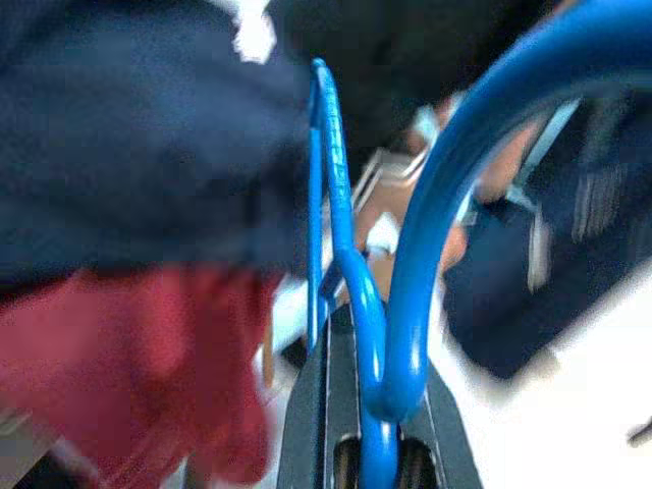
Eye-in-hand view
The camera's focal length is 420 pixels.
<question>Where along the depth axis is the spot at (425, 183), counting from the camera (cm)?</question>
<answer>I'd estimate 6.2 centimeters.</answer>
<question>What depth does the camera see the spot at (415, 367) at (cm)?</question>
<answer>6.4 centimeters from the camera.</answer>
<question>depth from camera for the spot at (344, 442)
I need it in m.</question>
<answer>About 0.065 meters from the camera.</answer>
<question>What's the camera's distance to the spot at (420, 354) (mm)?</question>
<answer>Somewhere near 64 millimeters.</answer>
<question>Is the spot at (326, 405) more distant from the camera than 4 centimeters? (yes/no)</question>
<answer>yes</answer>
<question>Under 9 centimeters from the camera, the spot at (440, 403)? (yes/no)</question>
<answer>yes</answer>
